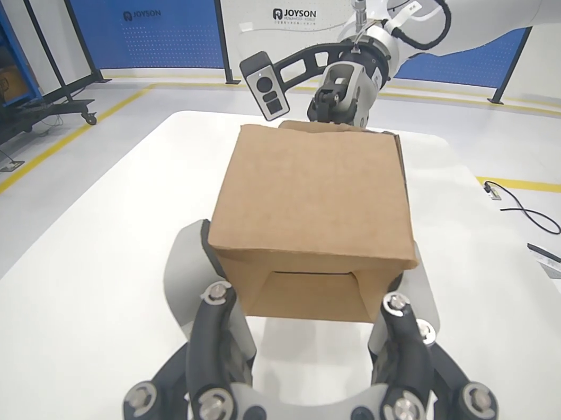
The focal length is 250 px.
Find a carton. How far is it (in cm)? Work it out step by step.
Pixel: (312, 190)
Edges: (213, 214), (412, 227)
Apparent size = √((412 - 213)² + (227 - 214)²) = 199 px
Actual size ≈ 7.8 cm
Depth = focal length × actual size / apparent size = 250 × 7.8 / 199 = 9.8 cm
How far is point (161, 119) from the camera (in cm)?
198.2
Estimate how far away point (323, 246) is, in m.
0.092
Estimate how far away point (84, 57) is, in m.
2.496
